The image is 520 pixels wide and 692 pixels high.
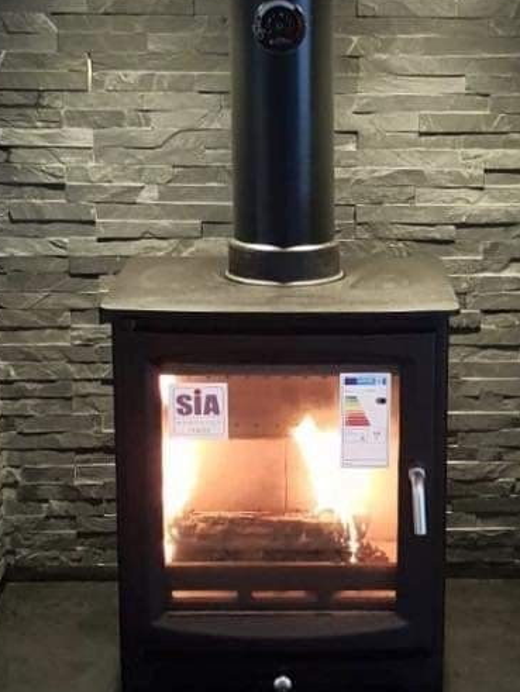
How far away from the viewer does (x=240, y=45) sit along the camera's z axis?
2.43m

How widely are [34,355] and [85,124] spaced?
19.4 inches

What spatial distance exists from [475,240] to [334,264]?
20.0 inches

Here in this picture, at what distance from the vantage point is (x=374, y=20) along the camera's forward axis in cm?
284

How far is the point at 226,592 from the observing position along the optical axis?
8.31 feet

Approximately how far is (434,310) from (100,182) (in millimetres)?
862

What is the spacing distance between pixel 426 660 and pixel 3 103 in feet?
4.45

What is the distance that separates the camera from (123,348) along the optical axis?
2.41 m

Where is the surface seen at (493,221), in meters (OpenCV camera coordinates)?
(0.47, -0.25, 2.94)

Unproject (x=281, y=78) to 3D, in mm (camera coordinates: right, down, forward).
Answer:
(35, -446, 2421)

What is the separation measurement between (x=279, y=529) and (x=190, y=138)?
0.83m

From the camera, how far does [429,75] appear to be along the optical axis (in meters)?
2.87

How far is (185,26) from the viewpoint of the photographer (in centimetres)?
285

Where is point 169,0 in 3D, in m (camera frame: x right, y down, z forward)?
(-0.18, -0.67, 2.84)

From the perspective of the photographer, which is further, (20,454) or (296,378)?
(20,454)

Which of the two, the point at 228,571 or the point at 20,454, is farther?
the point at 20,454

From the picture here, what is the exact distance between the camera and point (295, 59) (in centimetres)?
242

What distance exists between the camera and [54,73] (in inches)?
113

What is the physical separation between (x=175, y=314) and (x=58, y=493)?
33.7 inches

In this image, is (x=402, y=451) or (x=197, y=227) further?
(x=197, y=227)

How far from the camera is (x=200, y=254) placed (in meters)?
2.95
